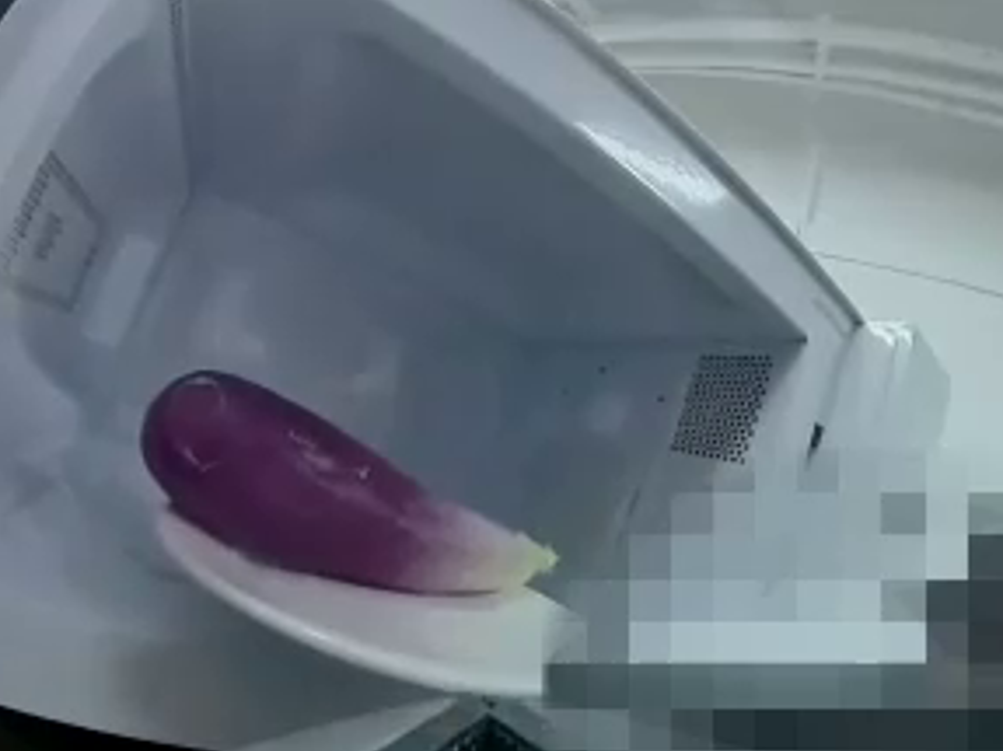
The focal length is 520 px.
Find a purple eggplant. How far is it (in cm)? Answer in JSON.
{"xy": [246, 462], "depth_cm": 13.9}
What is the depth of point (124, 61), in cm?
12.2
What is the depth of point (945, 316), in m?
1.631
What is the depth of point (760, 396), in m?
0.236
